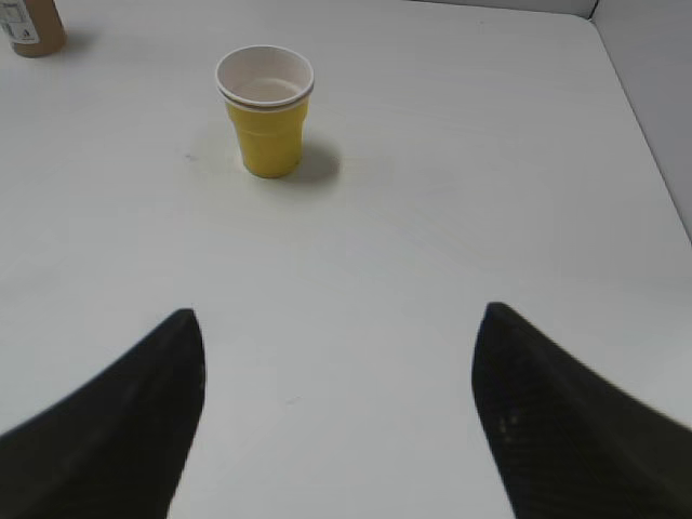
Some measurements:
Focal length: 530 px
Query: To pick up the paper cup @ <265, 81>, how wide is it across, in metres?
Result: 0.055
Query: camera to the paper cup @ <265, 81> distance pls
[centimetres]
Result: 41.6
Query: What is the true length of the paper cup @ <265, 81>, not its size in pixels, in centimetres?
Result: 9.8
